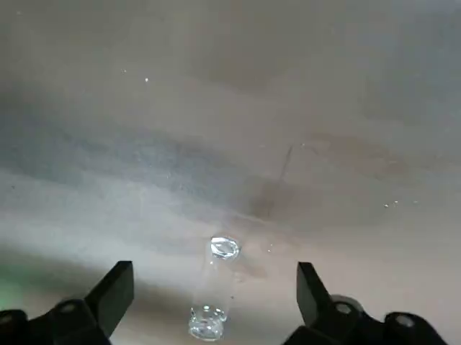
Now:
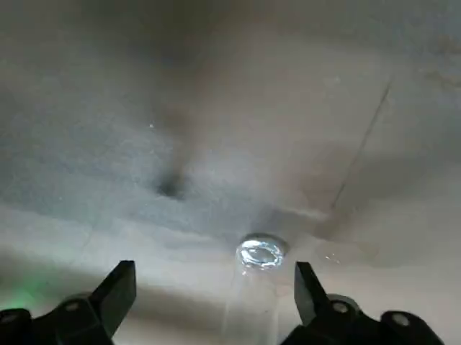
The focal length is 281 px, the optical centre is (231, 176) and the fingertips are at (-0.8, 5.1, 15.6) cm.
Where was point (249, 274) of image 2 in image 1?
[214, 263]
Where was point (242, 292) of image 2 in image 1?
[209, 279]
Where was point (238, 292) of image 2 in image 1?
[206, 279]
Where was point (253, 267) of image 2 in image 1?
[218, 257]
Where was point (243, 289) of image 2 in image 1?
[210, 276]
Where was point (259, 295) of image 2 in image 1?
[222, 282]
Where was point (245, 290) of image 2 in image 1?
[212, 277]
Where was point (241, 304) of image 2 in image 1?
[209, 290]
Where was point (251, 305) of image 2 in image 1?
[216, 291]
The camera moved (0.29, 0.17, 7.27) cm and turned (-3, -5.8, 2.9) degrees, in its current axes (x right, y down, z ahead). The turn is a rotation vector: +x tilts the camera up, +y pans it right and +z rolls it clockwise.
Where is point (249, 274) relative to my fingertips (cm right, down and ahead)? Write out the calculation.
In image 1: (214, 263)
Lens distortion: small
Corrected for the turn = (214, 263) rotated by (3, 5.8, -2.9) degrees = (246, 247)
Disparity in y = 247 − 274 = -27 px
Pixels from centre = 247 − 176 = 71 px
Depth = (focal length × move down − pixels from centre × move ahead) ÷ disparity = (281 × 0.17 − 71 × 7.27) ÷ (-27) = (47.77 − 516.17) ÷ (-27) = -468.4 ÷ (-27) = 17.3 cm
Right of the camera = (x − centre x) × depth ÷ focal length = (249 − 231) × 17.3 ÷ 281 = 1.1 cm
Down from the camera = (y − centre y) × depth ÷ focal length = (274 − 176) × 17.3 ÷ 281 = 6.0 cm
Offset = (right, down, depth) − fingertips = (1.1, 6.0, 17.3) − (-0.8, 5.1, 15.6) = (1.9, 0.9, 1.7) cm
Between the fingers? no
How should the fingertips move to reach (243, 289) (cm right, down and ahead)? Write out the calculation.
In image 1: (210, 276)
Lens distortion: small
Corrected for the turn = (210, 276) rotated by (3, 5.8, -2.9) degrees = (243, 260)
Disparity in y = 260 − 289 = -29 px
Pixels from centre = 260 − 176 = 84 px
Depth = (focal length × move down − pixels from centre × move ahead) ÷ disparity = (281 × 0.17 − 84 × 7.27) ÷ (-29) = (47.77 − 610.68) ÷ (-29) = -562.91 ÷ (-29) = 19.4 cm
Right of the camera = (x − centre x) × depth ÷ focal length = (243 − 231) × 19.4 ÷ 281 = 0.8 cm
Down from the camera = (y − centre y) × depth ÷ focal length = (289 − 176) × 19.4 ÷ 281 = 7.8 cm
Offset = (right, down, depth) − fingertips = (0.8, 7.8, 19.4) − (-0.8, 5.1, 15.6) = (1.6, 2.7, 3.8) cm
Between the fingers? no
